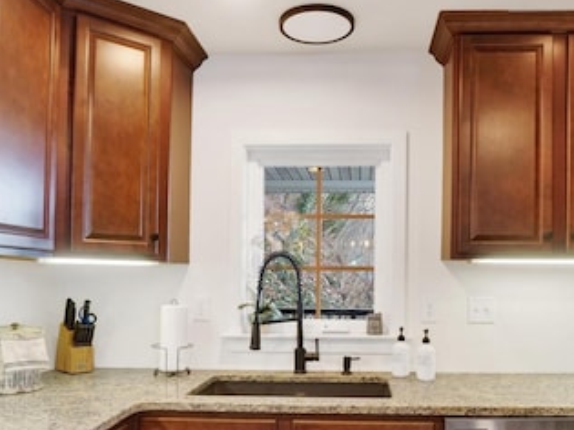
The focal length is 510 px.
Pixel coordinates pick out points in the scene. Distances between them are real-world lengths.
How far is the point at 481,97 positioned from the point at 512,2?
369mm

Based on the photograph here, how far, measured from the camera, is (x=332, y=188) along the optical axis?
2633mm

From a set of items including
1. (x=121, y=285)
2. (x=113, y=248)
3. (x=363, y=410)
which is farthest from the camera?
(x=121, y=285)

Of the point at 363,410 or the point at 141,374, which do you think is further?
the point at 141,374

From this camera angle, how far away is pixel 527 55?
6.87 feet

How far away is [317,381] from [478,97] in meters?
1.41

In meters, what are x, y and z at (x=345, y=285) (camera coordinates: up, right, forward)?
(-0.36, 0.31, 2.57)

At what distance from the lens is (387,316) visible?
8.01 feet

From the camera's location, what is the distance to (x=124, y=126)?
2232 mm

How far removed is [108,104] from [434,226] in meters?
1.50

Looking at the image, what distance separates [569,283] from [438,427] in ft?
3.42

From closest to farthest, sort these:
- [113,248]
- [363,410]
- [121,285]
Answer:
[363,410] → [113,248] → [121,285]

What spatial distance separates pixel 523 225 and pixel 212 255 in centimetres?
144

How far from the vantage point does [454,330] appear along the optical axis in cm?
231

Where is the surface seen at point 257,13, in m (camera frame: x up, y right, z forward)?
(0.81, -0.10, 2.22)

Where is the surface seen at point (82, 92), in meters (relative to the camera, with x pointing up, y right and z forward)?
(0.46, -0.77, 2.15)

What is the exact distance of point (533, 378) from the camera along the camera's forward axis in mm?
2144

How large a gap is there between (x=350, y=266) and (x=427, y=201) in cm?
50

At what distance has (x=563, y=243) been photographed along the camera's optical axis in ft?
6.53

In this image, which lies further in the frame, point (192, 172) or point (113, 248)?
point (192, 172)

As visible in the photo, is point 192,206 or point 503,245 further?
point 192,206

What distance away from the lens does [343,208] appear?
2612 mm

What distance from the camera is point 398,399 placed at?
6.01 feet
